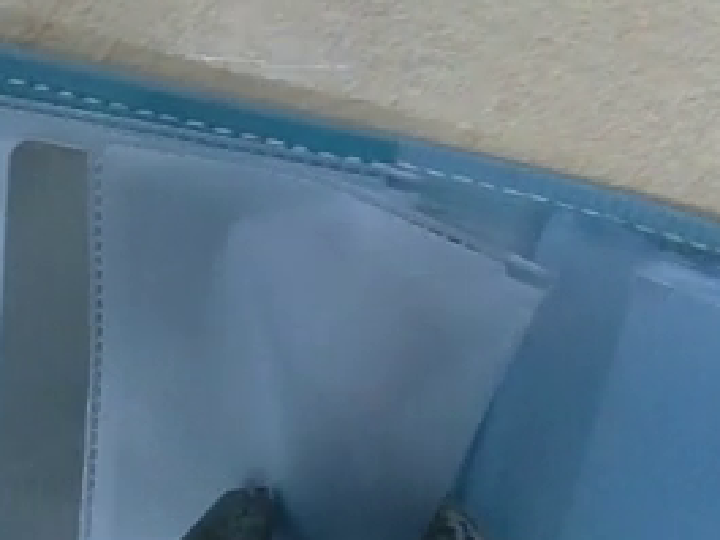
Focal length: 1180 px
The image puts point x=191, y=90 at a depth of 137 mm.
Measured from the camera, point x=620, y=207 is 130 mm away.
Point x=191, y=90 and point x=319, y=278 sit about 26 mm from each other.
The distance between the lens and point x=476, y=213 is 133 mm.
